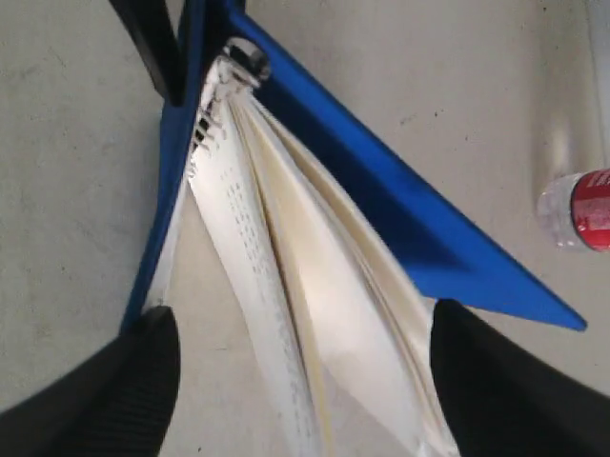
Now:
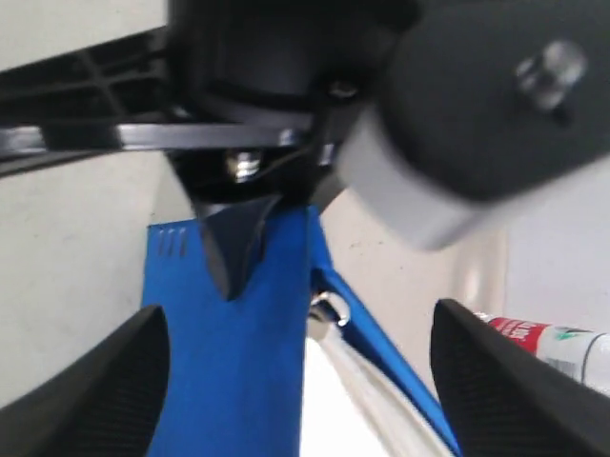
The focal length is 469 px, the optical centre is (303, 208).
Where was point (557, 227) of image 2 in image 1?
out of view
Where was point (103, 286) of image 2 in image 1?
[154, 190]
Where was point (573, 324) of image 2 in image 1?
out of view
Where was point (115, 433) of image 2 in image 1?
on the gripper
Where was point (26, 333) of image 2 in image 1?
[92, 238]
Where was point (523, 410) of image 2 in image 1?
on the gripper
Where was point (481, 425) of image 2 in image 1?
on the gripper
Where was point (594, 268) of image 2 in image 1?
out of view
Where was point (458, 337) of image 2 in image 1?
on the gripper
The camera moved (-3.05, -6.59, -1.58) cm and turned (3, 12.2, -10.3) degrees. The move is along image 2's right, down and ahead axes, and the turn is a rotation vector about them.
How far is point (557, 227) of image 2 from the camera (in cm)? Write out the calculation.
In image 1: out of view, so can't triangulate
Estimated depth ≈ 44.3 cm
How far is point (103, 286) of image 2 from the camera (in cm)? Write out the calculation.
In image 1: (154, 190)
Lens distortion: small
Corrected for the turn = (154, 190) rotated by (-3, -12.2, 10.3) degrees = (39, 176)
Disparity in y = 176 - 286 = -110 px
Pixels from centre = 176 - 208 = -32 px
Depth = (focal length · move down - pixels from centre · move ahead) / disparity = (469 · (-6.59) - (-32) · (-1.58)) / (-110) = (-3090.71 - 50.56) / (-110) = -3141.27 / (-110) = 28.6 cm
